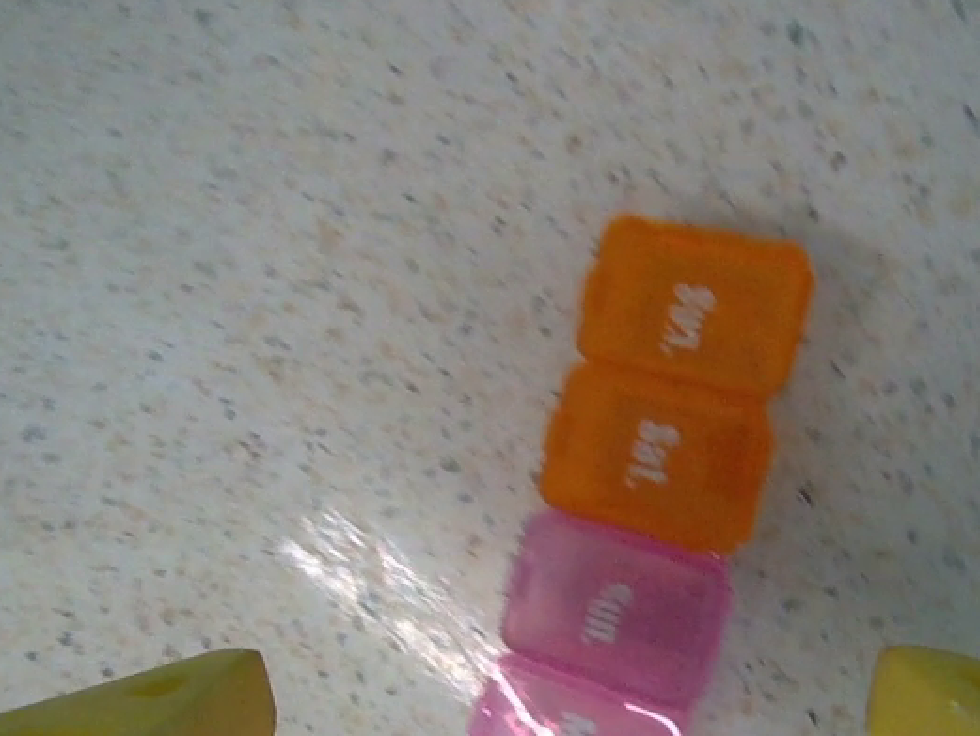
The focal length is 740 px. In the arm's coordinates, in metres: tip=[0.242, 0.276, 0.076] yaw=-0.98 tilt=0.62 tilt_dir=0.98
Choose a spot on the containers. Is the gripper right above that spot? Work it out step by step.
Containers: at (640, 543)
Spot straight below the gripper: (630, 626)
Offset right in the picture ~ 0.003 m
Offset up in the picture ~ 0.015 m
Picture right, in the arm's axes = (cos(yaw), sin(yaw)) = (cos(-0.98), sin(-0.98)) = (0.557, -0.830)
Picture up, in the arm's axes = (-sin(yaw), cos(yaw)) = (0.830, 0.557)
Move = offset right * picture right + offset up * picture up = 0.003 * (0.557, -0.830) + 0.015 * (0.830, 0.557) = (0.014, 0.006) m
New position = tip + move = (0.242, 0.276) + (0.014, 0.006) = (0.256, 0.282) m
Length of the move = sqrt(0.014**2 + 0.006**2) = 0.015 m
Lined up (within 0.02 m)? 0.015 < 0.02, so yes
